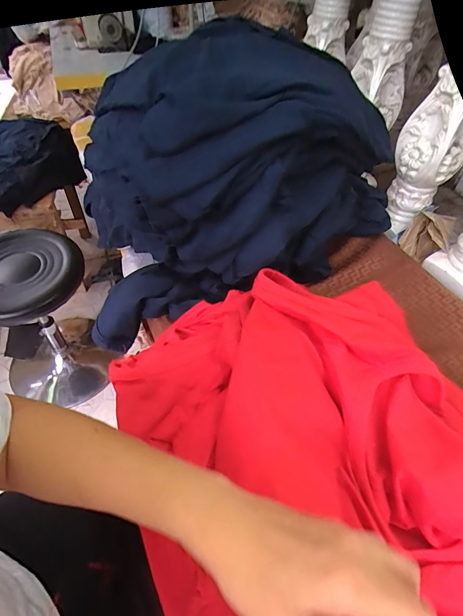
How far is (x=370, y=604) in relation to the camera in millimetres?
179

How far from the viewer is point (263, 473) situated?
1.079 ft

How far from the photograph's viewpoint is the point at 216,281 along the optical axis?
1.786 feet

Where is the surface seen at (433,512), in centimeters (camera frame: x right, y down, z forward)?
(16.4, 16.7, 28.1)

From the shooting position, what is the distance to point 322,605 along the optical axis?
183 millimetres

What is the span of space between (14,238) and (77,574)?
82.3 cm

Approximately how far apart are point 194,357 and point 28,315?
0.624 metres

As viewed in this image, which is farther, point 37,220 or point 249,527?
point 37,220

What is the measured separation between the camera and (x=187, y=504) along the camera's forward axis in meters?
0.233

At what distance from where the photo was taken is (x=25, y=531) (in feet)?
1.528

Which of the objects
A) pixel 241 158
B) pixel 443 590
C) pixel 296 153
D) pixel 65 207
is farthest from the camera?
pixel 65 207

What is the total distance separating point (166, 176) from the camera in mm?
439

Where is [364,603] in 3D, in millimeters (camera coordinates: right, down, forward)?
(69, 154, 179)

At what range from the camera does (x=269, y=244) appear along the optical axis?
496mm

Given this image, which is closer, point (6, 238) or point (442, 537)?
point (442, 537)

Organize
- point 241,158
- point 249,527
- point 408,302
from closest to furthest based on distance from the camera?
point 249,527
point 241,158
point 408,302

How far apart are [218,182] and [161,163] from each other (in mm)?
73

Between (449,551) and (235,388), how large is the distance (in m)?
0.228

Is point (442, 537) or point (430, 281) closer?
point (442, 537)

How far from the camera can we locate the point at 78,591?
0.441 m

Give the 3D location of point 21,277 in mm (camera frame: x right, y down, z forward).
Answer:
(-554, -80, 908)

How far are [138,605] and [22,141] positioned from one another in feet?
4.647

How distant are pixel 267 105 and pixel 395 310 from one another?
306mm
